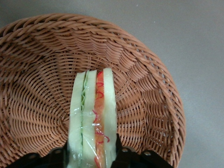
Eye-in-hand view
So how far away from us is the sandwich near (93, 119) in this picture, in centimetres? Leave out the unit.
13.9

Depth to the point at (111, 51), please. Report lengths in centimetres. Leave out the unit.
16.5

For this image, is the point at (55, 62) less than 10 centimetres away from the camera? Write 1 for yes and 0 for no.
0

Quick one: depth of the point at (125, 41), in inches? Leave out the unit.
5.7

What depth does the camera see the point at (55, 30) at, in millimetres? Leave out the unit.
149

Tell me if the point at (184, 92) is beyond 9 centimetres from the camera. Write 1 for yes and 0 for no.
1

